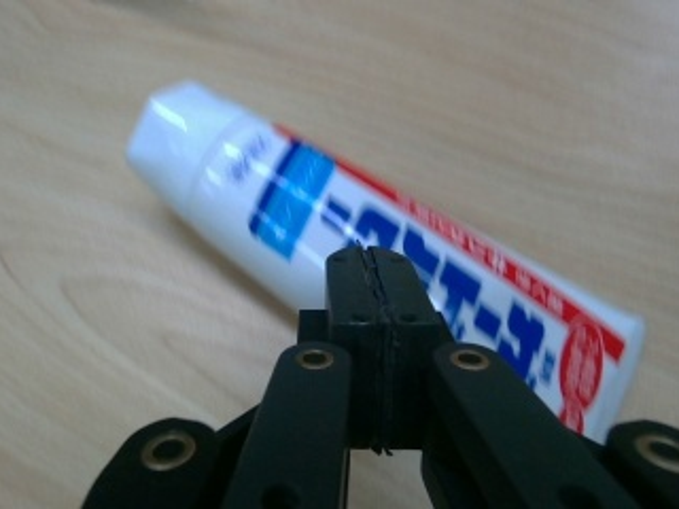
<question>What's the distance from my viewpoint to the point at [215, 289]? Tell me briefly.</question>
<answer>Around 14.7 cm.</answer>
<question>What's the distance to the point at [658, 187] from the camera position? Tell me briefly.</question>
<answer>Approximately 16.9 cm.</answer>
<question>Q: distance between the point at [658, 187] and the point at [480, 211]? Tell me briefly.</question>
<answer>I'd say 6.7 cm.</answer>
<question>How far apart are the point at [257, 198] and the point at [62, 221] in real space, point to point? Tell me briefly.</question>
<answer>Estimated: 7.8 cm.</answer>
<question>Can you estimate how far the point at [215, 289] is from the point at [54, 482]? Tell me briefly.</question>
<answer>Close to 6.8 cm.</answer>
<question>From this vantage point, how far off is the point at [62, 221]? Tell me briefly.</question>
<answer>Maybe 15.7 cm.</answer>
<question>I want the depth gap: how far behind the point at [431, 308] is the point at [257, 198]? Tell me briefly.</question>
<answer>4.8 cm, approximately.</answer>
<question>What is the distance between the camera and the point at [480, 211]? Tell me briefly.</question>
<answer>Estimated at 16.2 cm.</answer>
